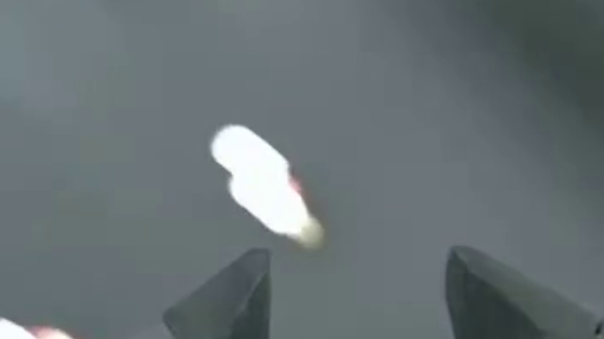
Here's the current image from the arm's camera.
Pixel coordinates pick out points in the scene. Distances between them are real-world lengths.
Tell me how far it is between the spot at pixel (433, 179) and the spot at pixel (267, 111). 12.9 centimetres
What's the spatial distance between the spot at pixel (63, 25) and the spot at pixel (577, 338)? 50.8 centimetres
How far is the spot at pixel (267, 111) from me, looking through this camera? 40.9 centimetres
What depth would a depth sensor at the camera report for the spot at pixel (433, 179)? 36.1 centimetres
